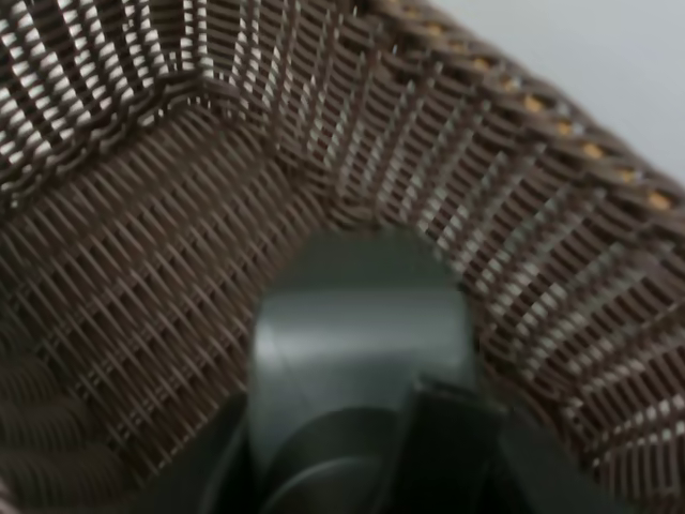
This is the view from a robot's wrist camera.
distance from camera to point column 608, row 73: 30.6 cm
distance from camera to point column 644, row 29: 29.3 cm
direct distance point column 186, row 41–point column 598, row 30: 20.0 cm
point column 598, row 30 camera distance: 30.4 cm
line length point column 644, row 29 to point column 641, row 73: 1.9 cm
point column 207, row 18 depth value: 32.0 cm
point column 633, row 126 distance from lens: 30.7 cm
sensor-to-point column 186, row 41 distance: 33.0 cm
